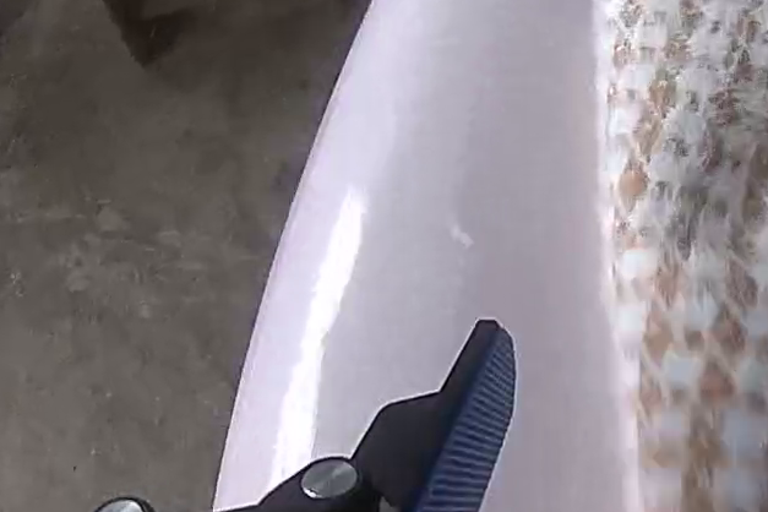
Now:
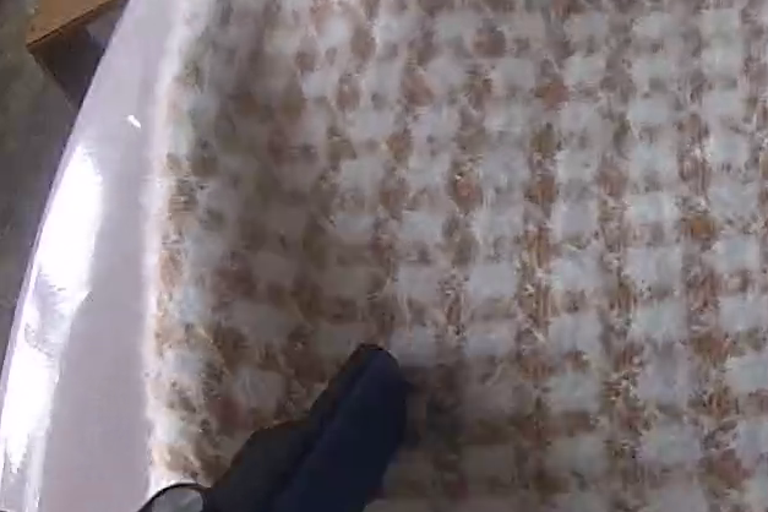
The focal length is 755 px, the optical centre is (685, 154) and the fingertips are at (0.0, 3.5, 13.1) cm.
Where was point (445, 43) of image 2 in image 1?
out of view
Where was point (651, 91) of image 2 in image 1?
out of view
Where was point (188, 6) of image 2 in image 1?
[611, 125]
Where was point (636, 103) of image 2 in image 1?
out of view
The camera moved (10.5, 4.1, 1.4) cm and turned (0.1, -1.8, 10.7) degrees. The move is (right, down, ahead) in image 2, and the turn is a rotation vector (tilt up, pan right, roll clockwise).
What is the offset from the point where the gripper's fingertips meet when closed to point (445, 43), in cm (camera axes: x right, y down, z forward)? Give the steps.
Match in image 1: out of view, so can't triangulate
Depth by eye ≈ 14.1 cm
Right of the camera ≈ -4.7 cm
Down from the camera ≈ -2.2 cm
From the fingertips = (right, down, depth) - fingertips = (-4.7, -2.2, 14.1) - (0.0, 3.5, 13.1) = (-4.7, -5.7, 1.0) cm
Between the fingers? no
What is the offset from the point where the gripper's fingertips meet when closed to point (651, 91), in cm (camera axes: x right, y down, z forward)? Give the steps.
Match in image 1: out of view, so can't triangulate
Depth by eye ≈ 13.7 cm
Right of the camera = (x - centre x) * depth / focal length = (651 - 685) * 13.7 / 755 = -0.6 cm
Down from the camera = (y - centre y) * depth / focal length = (91 - 154) * 13.7 / 755 = -1.1 cm
From the fingertips = (right, down, depth) - fingertips = (-0.6, -1.1, 13.7) - (0.0, 3.5, 13.1) = (-0.6, -4.6, 0.6) cm
Between the fingers? no
